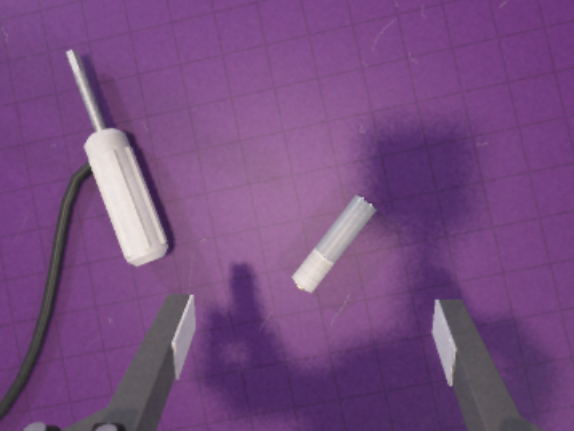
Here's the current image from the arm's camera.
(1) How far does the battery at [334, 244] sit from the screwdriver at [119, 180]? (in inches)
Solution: 3.6 in
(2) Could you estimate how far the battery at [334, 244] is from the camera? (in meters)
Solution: 0.225 m
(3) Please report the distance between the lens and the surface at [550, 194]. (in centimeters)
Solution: 22.5 cm
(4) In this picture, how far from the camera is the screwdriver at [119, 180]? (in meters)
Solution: 0.224 m
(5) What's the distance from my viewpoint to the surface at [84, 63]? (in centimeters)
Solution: 24.3 cm
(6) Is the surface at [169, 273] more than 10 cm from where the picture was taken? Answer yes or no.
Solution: Yes
